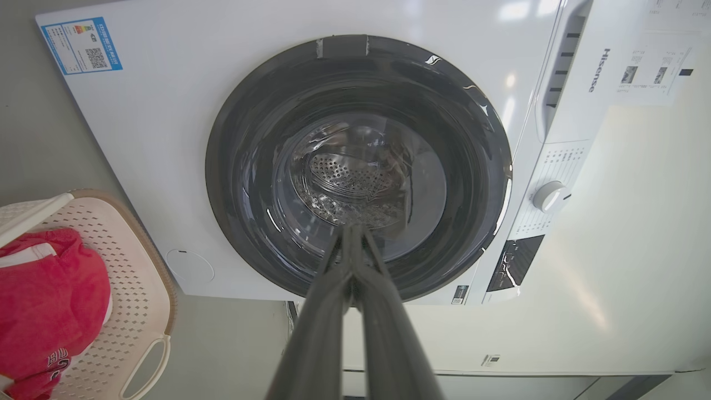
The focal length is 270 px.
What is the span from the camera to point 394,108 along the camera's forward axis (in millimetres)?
381

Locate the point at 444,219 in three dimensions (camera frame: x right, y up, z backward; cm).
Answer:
(15.4, -4.5, -46.1)

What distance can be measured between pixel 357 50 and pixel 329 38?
0.037m

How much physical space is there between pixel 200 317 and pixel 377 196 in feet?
2.007

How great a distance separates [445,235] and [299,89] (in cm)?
33.5

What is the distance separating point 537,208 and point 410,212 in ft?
0.735

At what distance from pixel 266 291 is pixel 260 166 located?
33.9 cm

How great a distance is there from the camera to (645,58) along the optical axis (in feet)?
1.155

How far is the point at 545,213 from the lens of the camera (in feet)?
1.598

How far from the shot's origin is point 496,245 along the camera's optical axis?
20.61 inches

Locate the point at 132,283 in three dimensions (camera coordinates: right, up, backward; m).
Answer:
(-0.367, -0.150, -0.436)

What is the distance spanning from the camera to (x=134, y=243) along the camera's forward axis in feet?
1.322

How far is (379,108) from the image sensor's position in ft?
1.269

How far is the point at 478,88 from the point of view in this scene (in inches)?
14.02

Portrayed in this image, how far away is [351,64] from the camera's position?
344mm

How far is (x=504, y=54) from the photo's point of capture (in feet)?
1.129

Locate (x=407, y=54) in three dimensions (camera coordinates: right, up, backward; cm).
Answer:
(6.8, 17.5, -33.9)

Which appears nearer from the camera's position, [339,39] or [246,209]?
[339,39]

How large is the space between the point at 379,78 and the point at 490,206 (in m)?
0.265
